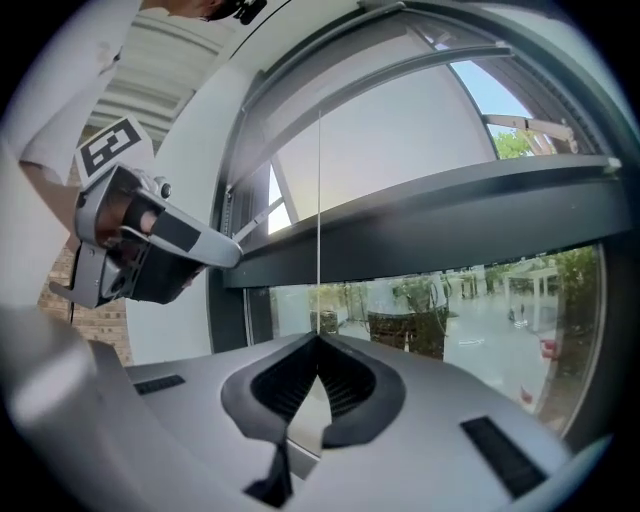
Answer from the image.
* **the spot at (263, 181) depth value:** 0.630 m
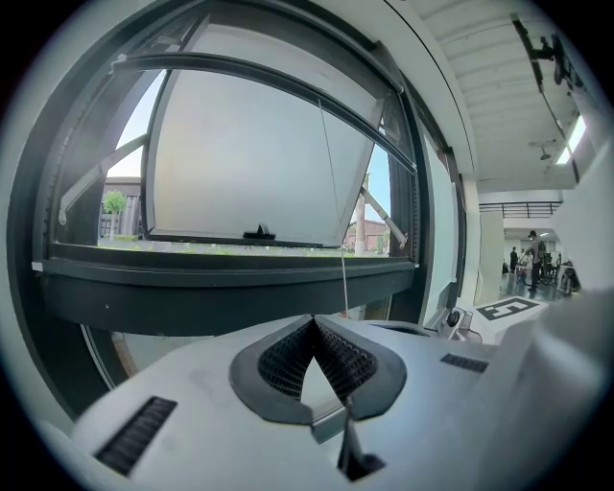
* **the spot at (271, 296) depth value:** 0.179 m
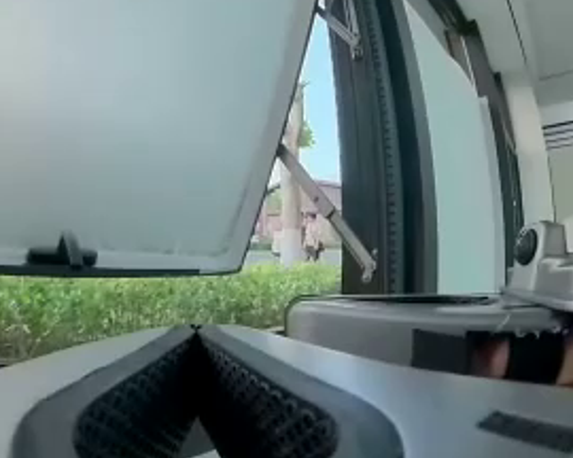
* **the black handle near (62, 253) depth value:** 0.450 m
